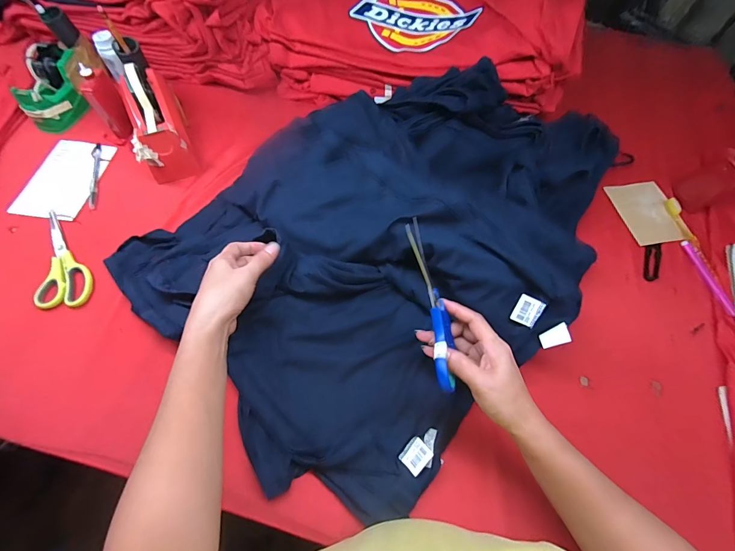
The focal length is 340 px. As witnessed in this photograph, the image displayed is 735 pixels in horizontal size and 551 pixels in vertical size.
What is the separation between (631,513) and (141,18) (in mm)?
1021

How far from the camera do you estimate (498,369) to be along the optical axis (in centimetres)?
32.9

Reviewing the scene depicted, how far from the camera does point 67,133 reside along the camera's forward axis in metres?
0.63

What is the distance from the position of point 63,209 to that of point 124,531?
0.53 meters

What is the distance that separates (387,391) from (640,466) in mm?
341

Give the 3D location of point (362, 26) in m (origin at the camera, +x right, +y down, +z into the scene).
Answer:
(-0.009, -0.457, 0.619)

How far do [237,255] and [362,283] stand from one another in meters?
0.17

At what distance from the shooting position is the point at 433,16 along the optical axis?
63.2 centimetres

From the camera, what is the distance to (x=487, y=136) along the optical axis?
55.9cm

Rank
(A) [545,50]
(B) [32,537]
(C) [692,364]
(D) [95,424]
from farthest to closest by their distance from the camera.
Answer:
(B) [32,537] > (A) [545,50] > (C) [692,364] > (D) [95,424]

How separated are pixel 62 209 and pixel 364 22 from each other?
0.61m

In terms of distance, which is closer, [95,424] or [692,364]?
[95,424]

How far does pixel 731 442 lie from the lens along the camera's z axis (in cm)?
43.7

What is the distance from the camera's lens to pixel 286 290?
44.3cm

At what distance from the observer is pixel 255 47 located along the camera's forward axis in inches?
24.70

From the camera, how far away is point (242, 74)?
0.66 m

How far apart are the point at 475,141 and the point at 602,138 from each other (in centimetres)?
22.5

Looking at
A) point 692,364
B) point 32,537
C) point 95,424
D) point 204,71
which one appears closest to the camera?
point 95,424

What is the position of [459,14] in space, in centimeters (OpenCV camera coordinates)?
(17.0, -48.1, 62.3)

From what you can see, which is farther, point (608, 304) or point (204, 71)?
point (204, 71)

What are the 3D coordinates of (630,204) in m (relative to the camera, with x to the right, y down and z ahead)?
(0.458, -0.124, 0.588)

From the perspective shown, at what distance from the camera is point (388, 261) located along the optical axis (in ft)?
1.51

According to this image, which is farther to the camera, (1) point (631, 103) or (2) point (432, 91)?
(1) point (631, 103)
